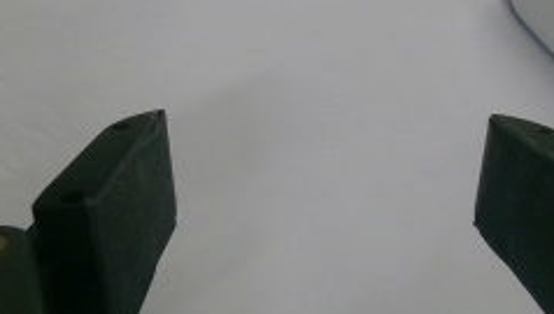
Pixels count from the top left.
[request] From the camera's point of view, is the surface at [396, 305] more than 4 in away?
A) Yes B) No
[reply] A
[request] depth of the surface at [47, 140]
A) 6.6 in B) 28.9 in C) 13.8 in D) 3.2 in
[reply] A
[request] Please give distance of the surface at [19, 63] from the surface at [47, 140].
A) 2.0 in B) 1.2 in C) 0.7 in D) 0.4 in
[reply] B
[request] Depth reading at the surface at [19, 63]?
A) 1.8 in B) 3.5 in C) 13.3 in D) 6.9 in
[reply] D
[request] What depth does the camera see the surface at [80, 257] at?
A) 2.9 in B) 1.6 in
[reply] A
